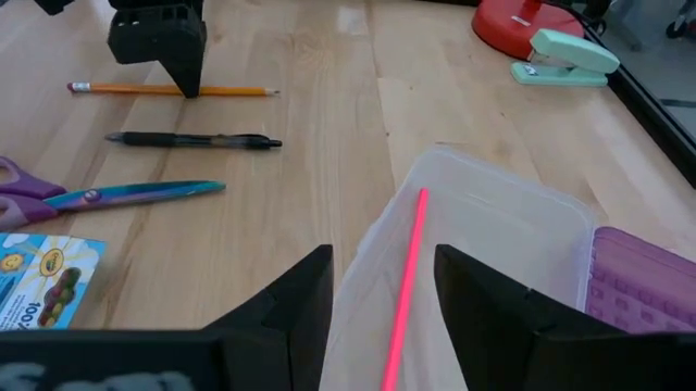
- If this photo were cut into a left photo and a right photo, which one, left or right, would the orange pencil at pixel <78, 87> mostly fit into?
- left
- If the pink pencil at pixel <417, 235> were moved to the other side of the purple-handled scissors, which way would it travel in the picture, right or left?
- left
- If one person said the orange pencil at pixel <78, 87> is left of the pink pencil at pixel <417, 235> and another said the pink pencil at pixel <417, 235> is left of the orange pencil at pixel <78, 87>, which claim would be wrong, the first claim or the second claim?
- the second claim
